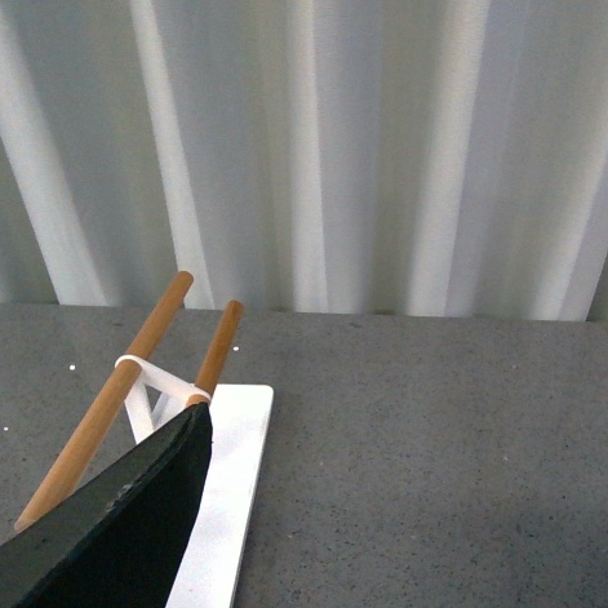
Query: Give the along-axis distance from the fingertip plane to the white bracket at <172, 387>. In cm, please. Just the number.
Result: 19.7
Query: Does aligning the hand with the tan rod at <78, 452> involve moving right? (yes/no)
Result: no
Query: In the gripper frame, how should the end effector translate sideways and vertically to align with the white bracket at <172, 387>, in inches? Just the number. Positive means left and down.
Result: 5.5, 5.7
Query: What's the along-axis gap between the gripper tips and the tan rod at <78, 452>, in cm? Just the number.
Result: 12.0
